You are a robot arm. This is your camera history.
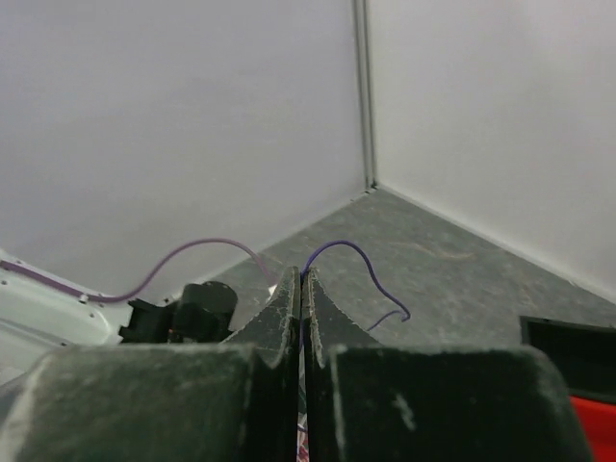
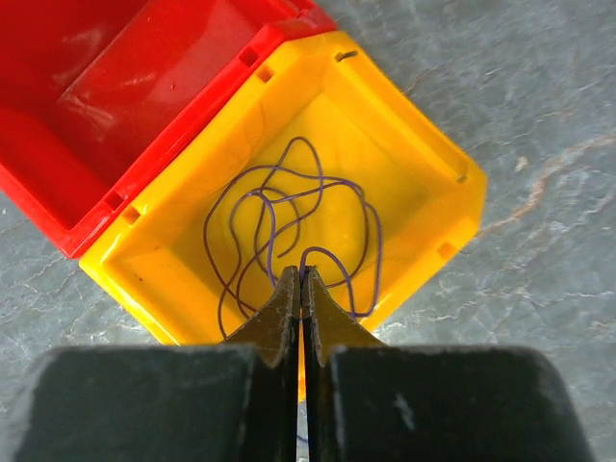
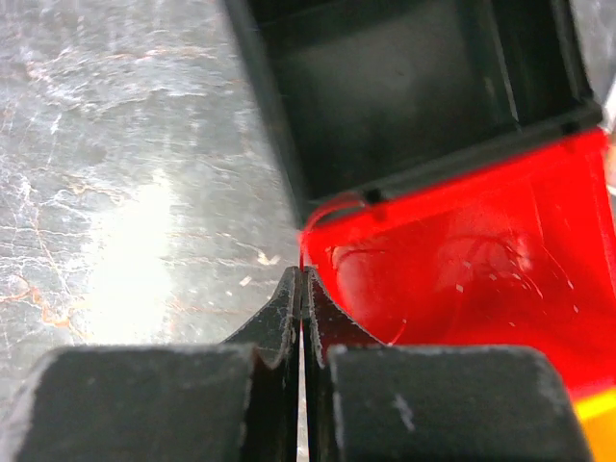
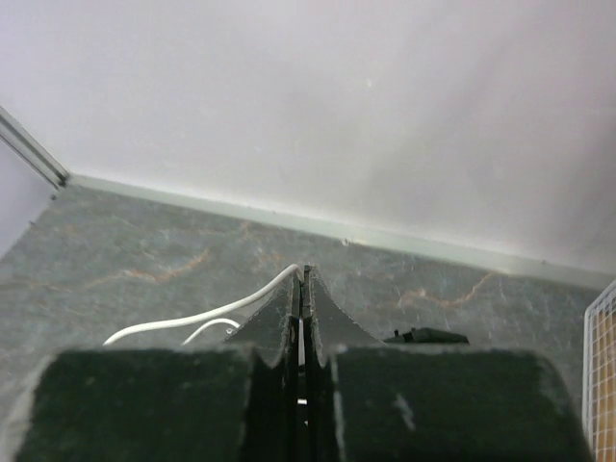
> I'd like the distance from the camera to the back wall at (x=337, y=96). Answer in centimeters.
33.9 centimetres.
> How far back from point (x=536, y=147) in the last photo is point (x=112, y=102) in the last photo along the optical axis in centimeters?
16.7 centimetres.
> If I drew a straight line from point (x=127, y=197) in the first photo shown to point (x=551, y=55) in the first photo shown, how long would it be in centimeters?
79.7 centimetres.
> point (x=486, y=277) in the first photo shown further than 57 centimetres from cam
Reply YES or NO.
YES.
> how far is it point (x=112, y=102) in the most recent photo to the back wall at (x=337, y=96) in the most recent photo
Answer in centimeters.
30.6 centimetres.
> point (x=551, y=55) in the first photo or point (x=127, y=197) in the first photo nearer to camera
Point (x=551, y=55) in the first photo.
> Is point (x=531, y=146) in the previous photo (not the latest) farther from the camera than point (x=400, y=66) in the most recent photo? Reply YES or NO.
NO.
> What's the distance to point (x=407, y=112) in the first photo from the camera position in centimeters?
89.8 centimetres.
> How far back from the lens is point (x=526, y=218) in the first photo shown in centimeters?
75.2 centimetres.
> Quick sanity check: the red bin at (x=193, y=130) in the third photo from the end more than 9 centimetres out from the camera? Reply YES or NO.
YES.
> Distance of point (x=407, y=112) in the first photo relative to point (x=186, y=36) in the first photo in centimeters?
51.5 centimetres.
